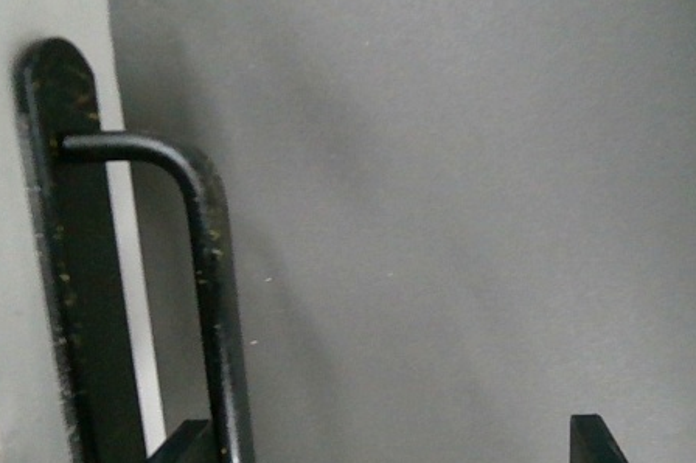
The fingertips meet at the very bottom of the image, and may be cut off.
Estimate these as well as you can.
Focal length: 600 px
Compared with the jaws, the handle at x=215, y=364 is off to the left.
